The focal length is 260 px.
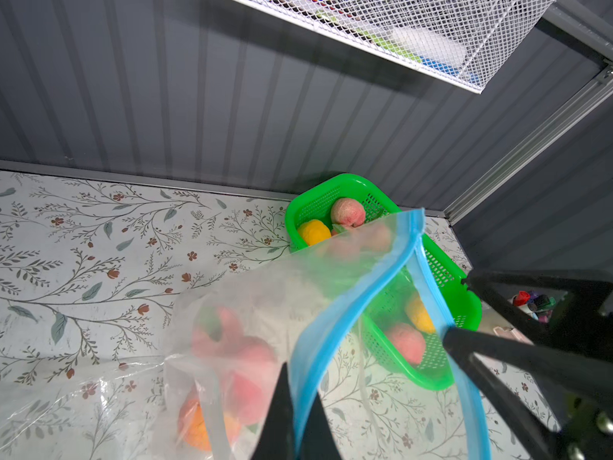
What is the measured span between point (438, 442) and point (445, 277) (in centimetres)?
27.0

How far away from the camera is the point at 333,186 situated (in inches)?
21.26

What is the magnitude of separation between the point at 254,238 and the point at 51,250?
31.6cm

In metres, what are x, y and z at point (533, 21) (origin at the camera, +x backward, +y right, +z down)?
(-0.318, 0.273, -0.235)

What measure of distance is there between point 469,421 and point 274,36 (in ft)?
1.476

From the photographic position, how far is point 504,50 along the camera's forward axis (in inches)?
13.33

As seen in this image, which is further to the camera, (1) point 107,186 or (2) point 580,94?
(2) point 580,94

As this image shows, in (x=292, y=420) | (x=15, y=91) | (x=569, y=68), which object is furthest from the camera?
(x=569, y=68)

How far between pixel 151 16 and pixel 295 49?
0.198 meters

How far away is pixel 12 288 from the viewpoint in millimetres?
338

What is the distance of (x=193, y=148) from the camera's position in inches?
19.27

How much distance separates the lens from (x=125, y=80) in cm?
37.9

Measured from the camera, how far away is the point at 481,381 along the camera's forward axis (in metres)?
0.128

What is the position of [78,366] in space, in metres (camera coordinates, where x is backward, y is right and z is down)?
(-0.321, -0.293, 0.164)

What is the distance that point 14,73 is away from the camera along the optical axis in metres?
0.346

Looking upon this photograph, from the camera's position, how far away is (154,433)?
308 millimetres
